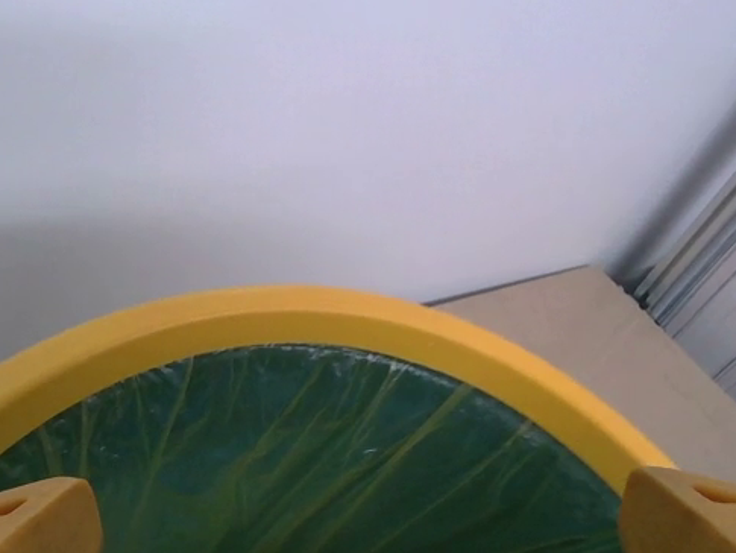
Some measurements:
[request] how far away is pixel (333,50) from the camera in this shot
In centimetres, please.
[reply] 40.0 centimetres
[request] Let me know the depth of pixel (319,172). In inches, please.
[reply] 18.7 inches
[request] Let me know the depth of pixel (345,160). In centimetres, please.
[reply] 47.8 centimetres
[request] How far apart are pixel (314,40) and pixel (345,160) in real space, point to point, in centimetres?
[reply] 11.1 centimetres
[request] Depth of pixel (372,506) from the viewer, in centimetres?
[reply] 27.1 centimetres
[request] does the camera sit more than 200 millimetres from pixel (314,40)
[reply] yes
